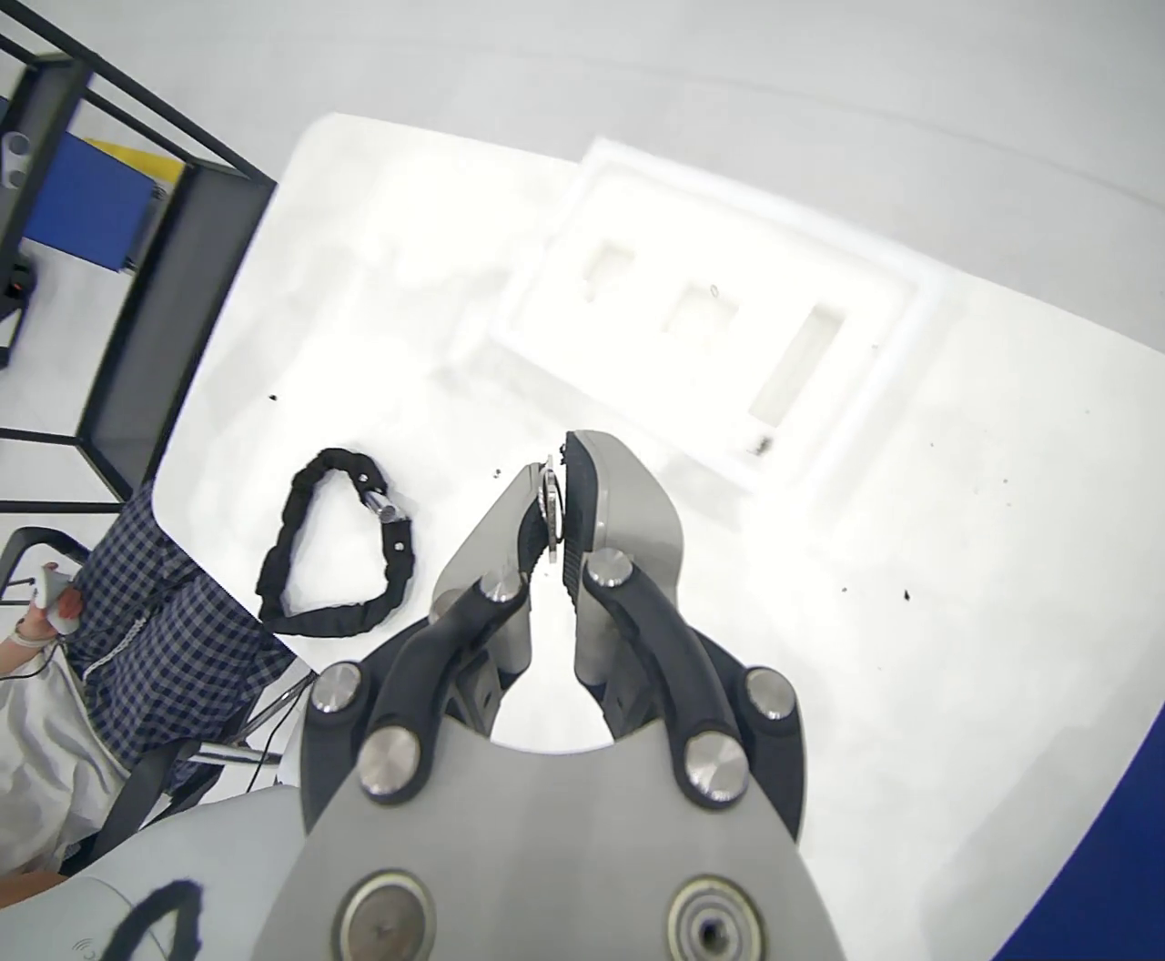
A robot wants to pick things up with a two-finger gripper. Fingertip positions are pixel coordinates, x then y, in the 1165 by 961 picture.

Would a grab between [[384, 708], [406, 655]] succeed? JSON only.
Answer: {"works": false, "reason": "misses"}

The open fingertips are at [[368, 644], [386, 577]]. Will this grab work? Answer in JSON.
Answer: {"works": false, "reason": "off_balance"}

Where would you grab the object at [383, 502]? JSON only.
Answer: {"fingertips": [[349, 593], [354, 648]]}

